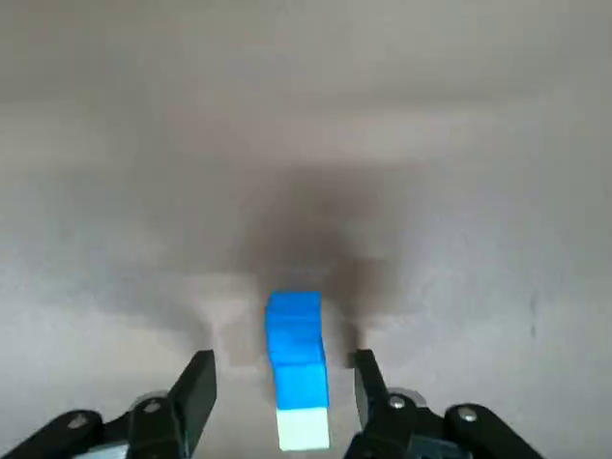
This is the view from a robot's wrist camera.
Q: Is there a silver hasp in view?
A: No
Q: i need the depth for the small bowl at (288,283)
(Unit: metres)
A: No small bowl in view
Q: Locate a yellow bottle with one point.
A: No yellow bottle in view
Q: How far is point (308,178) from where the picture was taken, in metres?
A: 0.139
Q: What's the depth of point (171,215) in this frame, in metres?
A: 0.143
